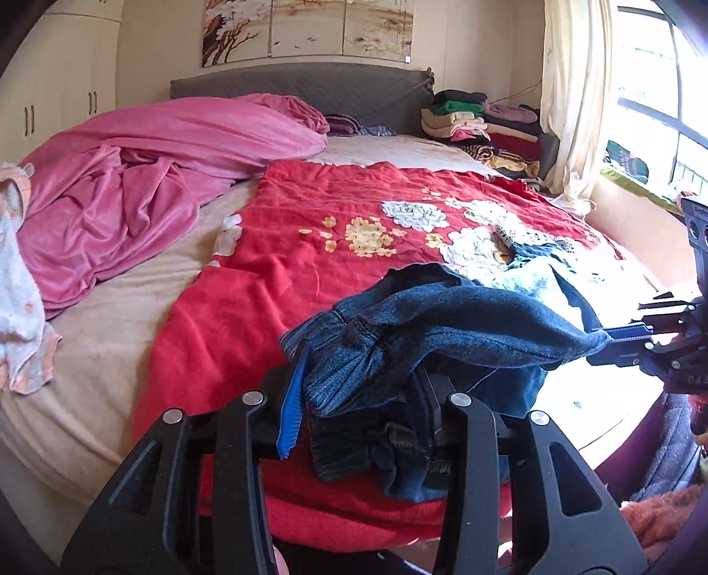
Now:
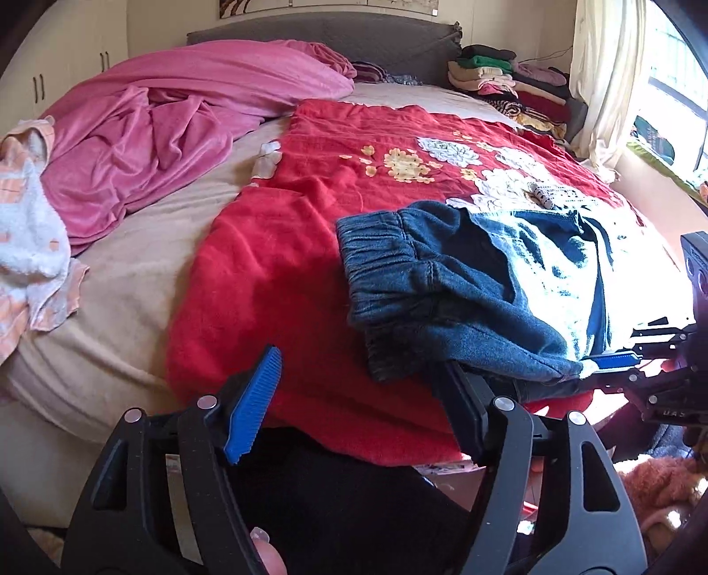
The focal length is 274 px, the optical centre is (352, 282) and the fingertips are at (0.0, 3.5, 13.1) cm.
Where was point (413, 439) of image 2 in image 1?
[366, 530]
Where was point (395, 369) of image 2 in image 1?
[342, 469]
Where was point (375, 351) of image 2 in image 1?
[321, 454]
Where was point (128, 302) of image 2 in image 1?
[96, 383]
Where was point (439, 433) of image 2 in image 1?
[393, 523]
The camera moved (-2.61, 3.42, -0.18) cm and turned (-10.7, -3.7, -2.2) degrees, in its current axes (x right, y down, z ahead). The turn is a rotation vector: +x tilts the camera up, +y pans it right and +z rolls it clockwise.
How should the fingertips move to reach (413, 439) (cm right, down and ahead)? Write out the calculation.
Same point in image 1: (366, 530)
Lens distortion: too large to triangulate
Estimated depth ~ 14.4 cm
Right of the camera ~ 3.7 cm
Down from the camera ~ 9.6 cm
From the fingertips = (right, down, depth) - fingertips = (3.7, 9.6, 14.4) - (0.0, 3.5, 13.1) = (3.7, 6.1, 1.3) cm
Between the fingers? no
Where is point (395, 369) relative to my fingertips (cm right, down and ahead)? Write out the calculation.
Same point in image 1: (342, 469)
Lens distortion: too large to triangulate
Estimated depth ~ 13.5 cm
Right of the camera ~ 2.2 cm
Down from the camera ~ 4.5 cm
From the fingertips = (right, down, depth) - fingertips = (2.2, 4.5, 13.5) - (0.0, 3.5, 13.1) = (2.2, 1.0, 0.4) cm
Between the fingers? maybe
